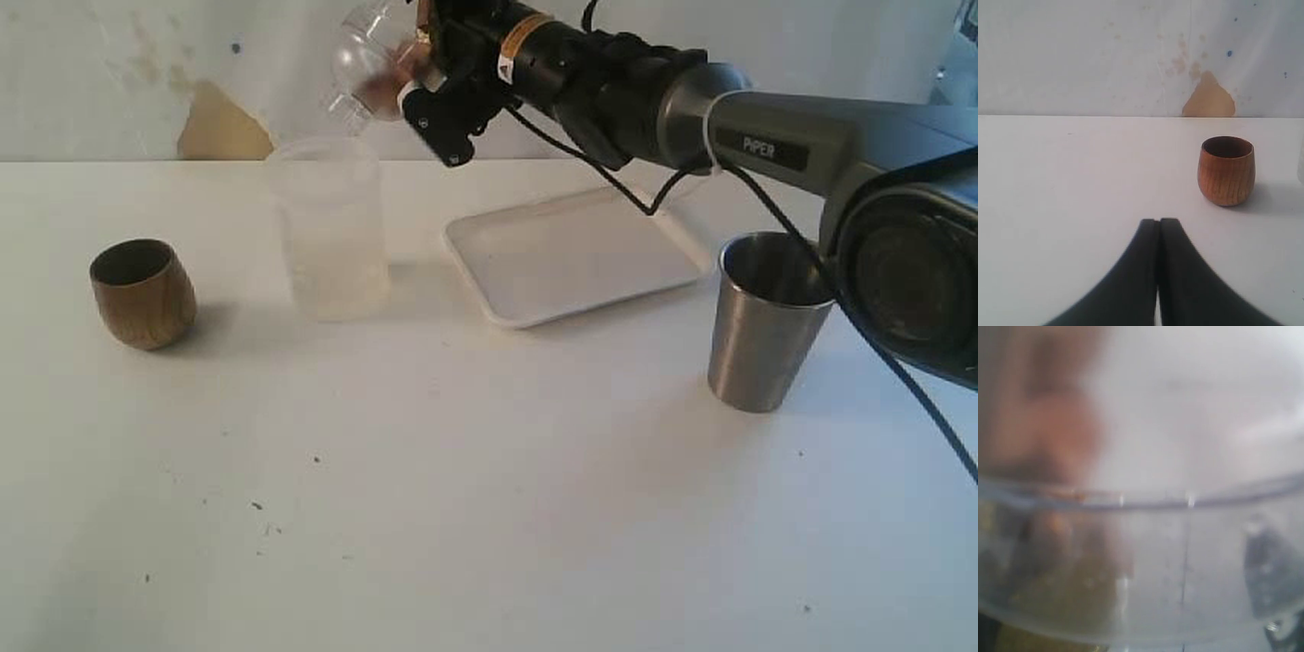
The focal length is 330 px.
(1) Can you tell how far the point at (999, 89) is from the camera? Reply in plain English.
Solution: 76.2cm.
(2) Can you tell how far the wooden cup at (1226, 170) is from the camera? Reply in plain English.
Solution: 41.1cm.
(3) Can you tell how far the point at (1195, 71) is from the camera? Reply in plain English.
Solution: 67.6cm.
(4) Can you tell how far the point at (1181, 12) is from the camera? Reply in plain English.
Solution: 62.3cm.
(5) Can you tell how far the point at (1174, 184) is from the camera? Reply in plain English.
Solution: 50.4cm.
